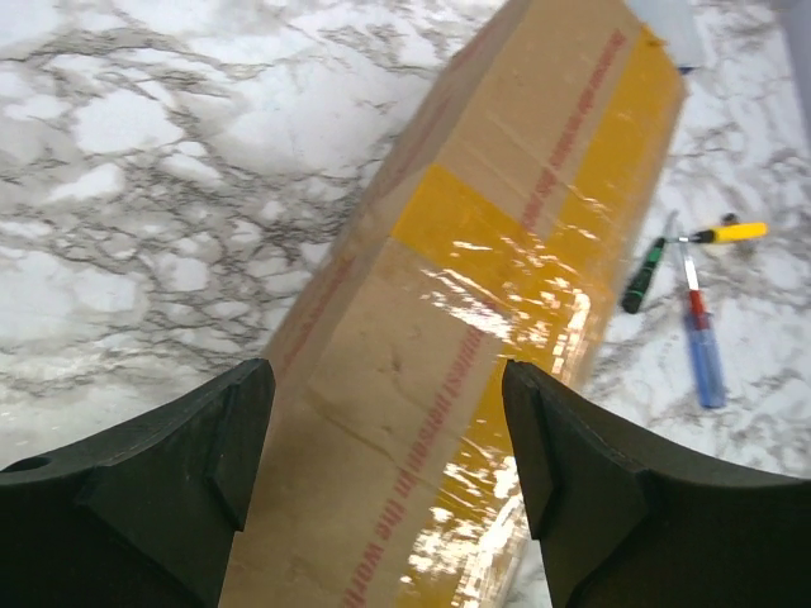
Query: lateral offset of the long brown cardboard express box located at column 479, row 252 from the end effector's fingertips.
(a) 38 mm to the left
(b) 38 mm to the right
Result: (b)
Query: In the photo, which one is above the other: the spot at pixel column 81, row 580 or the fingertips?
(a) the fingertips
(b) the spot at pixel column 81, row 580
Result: (a)
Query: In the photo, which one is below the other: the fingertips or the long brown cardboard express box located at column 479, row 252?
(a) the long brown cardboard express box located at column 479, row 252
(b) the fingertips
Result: (b)
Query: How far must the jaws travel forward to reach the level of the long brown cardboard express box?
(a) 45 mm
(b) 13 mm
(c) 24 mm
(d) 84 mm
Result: (d)
